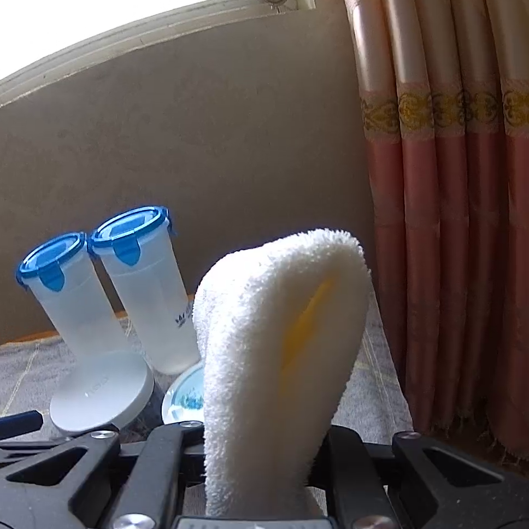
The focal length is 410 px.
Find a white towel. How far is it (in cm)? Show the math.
Position in the image: (279, 311)
Opposite edges: (204, 374), (350, 374)
Apparent size = 350 - 204 = 146 px
Physical size ≈ 3.0 cm
Distance from the camera = focal length * physical size / apparent size = 410 * 3.0 / 146 = 8.4 cm
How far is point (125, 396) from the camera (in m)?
0.31
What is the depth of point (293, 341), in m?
0.08
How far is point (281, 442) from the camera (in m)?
0.08
